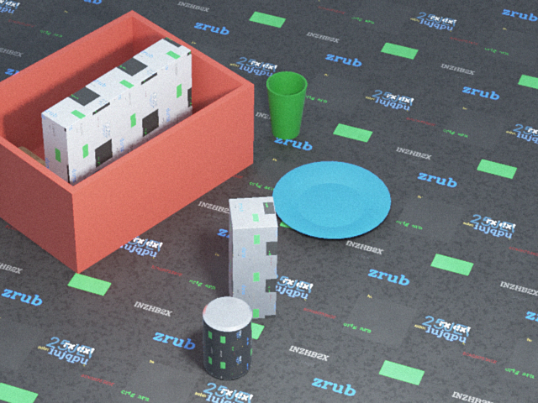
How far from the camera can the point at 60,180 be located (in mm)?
3007

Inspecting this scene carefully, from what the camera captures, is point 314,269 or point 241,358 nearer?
point 241,358

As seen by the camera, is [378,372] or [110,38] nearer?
[378,372]

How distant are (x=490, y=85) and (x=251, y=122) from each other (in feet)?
1.640

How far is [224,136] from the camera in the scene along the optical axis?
3212 mm

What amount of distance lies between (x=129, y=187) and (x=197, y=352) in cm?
30.5

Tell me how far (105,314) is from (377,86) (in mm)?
752

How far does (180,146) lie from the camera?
10.278 feet

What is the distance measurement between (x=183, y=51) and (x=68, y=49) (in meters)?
0.204

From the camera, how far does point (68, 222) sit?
9.957 ft

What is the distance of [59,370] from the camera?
2.930 metres

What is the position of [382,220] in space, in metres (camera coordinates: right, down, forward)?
(0.189, 0.031, 3.179)

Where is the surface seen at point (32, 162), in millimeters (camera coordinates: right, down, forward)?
(-375, -62, 3040)

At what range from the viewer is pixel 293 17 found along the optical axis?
3.643 m

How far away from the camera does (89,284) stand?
307.7 cm

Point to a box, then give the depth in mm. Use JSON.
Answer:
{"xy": [253, 253], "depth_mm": 2931}

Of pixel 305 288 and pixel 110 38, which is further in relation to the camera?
pixel 110 38

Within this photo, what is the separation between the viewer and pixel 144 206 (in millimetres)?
3140
